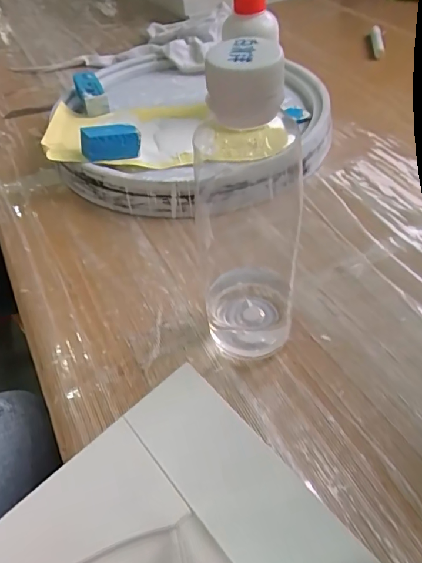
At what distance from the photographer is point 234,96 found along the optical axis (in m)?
0.17

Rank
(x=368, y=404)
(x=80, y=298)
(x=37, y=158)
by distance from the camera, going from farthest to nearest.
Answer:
(x=37, y=158) > (x=80, y=298) > (x=368, y=404)

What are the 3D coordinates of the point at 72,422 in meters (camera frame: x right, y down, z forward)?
(-0.088, 0.089, 0.281)

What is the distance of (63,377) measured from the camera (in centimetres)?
30.1

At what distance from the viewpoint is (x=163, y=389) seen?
26.4cm

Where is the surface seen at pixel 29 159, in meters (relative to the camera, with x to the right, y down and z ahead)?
(-0.199, -0.133, 0.485)

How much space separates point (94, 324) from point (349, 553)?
8.53 inches

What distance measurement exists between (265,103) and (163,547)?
212 millimetres

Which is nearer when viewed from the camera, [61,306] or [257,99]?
[257,99]

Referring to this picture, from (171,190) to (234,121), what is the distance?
204 millimetres

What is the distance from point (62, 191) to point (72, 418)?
0.24 metres

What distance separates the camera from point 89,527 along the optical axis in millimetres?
229

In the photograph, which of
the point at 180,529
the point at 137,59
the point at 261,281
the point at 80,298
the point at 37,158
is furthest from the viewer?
the point at 137,59

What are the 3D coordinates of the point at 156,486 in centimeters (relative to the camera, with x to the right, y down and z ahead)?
(-2.9, 10.8, 23.4)

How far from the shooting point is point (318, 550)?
198 mm

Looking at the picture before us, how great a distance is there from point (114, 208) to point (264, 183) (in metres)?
0.14

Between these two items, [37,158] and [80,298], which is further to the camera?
[37,158]

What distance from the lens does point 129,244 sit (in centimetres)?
38.6

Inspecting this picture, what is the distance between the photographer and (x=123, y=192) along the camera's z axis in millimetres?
396

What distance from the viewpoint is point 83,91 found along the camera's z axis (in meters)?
0.48

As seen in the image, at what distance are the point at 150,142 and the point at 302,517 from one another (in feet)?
1.19

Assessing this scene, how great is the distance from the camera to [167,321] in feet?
1.07

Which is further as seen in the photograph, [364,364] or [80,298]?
[80,298]
